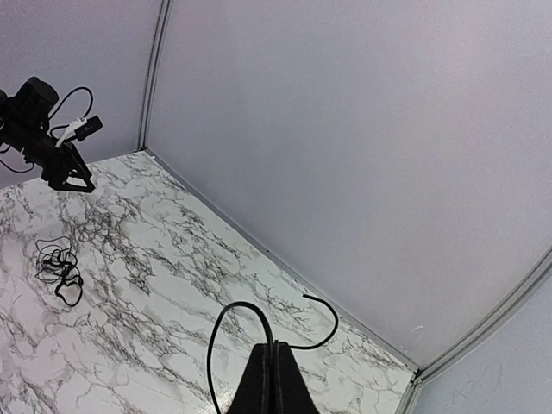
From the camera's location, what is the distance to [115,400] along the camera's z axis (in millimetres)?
372

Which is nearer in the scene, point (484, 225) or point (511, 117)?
point (511, 117)

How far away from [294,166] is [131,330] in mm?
500

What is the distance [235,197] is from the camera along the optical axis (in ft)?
2.740

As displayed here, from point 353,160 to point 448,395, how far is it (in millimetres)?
536

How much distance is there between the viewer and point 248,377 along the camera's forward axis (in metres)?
0.071

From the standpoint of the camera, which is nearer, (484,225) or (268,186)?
(484,225)

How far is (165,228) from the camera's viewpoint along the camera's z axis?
746 mm

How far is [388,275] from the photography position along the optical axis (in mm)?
612

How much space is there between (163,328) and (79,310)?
0.175 meters

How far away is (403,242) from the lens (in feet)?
1.882

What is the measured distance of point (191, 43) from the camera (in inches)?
30.69

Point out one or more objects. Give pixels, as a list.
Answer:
- black cable (210, 347)

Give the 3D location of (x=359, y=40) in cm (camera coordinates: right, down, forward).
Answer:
(17.9, -32.5, 50.9)

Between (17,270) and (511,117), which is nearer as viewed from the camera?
(511,117)

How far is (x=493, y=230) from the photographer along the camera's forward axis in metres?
0.447

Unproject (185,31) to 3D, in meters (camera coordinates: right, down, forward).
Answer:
(-0.254, -0.531, 0.784)

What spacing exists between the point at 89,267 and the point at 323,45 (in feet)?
2.281
